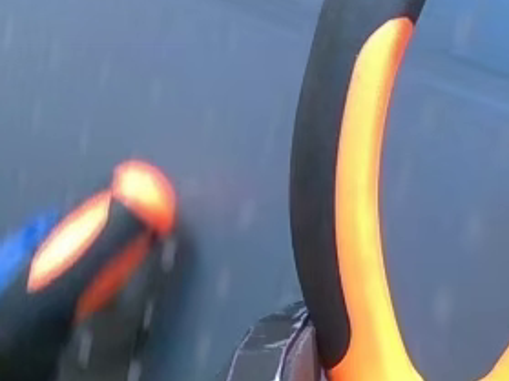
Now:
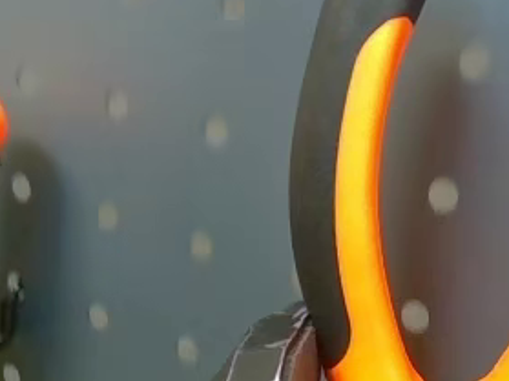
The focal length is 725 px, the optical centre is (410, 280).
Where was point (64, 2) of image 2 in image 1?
[223, 138]
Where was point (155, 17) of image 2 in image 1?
[282, 159]
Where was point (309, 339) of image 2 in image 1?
on the gripper
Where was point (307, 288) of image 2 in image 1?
on the gripper
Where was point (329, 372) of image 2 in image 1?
on the gripper
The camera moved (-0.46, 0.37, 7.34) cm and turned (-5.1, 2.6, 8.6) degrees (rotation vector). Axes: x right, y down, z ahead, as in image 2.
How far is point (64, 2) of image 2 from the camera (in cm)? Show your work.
In image 1: (223, 138)
Lens distortion: small
Without the rotation = (223, 138) rotated by (5.1, -2.6, -8.6) degrees = (159, 101)
Disparity in y = 101 − 2 = 99 px
Pixels from centre = 101 − 280 = -179 px
Depth = (focal length × move down − pixels from centre × move ahead) / disparity = (725 × 0.37 − (-179) × 7.34) / 99 = (268.25 − (-1313.86)) / 99 = 1582.11 / 99 = 16.0 cm
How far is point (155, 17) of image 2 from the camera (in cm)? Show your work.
In image 1: (282, 159)
Lens distortion: small
Without the rotation = (282, 159) rotated by (5.1, -2.6, -8.6) degrees = (223, 114)
Disparity in y = 114 − 17 = 97 px
Pixels from centre = 114 − 280 = -166 px
Depth = (focal length × move down − pixels from centre × move ahead) / disparity = (725 × 0.37 − (-166) × 7.34) / 97 = (268.25 − (-1218.44)) / 97 = 1486.69 / 97 = 15.3 cm
